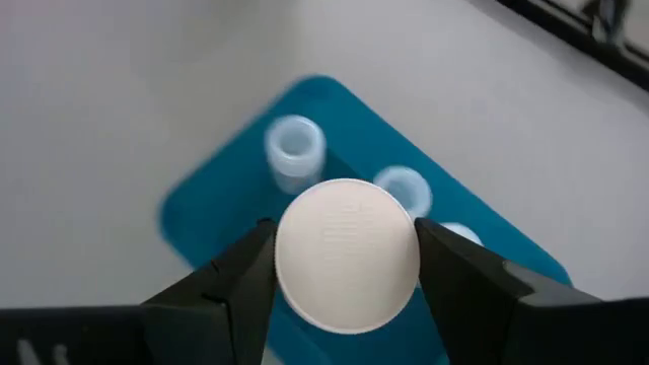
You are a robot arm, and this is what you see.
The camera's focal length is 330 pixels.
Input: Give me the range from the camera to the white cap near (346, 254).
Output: 4.0 inches
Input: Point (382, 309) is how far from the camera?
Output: 4.0 inches
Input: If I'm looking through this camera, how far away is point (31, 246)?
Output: 8.9 inches
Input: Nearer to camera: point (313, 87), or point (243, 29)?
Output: point (313, 87)
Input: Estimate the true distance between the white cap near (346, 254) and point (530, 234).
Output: 7.7 inches
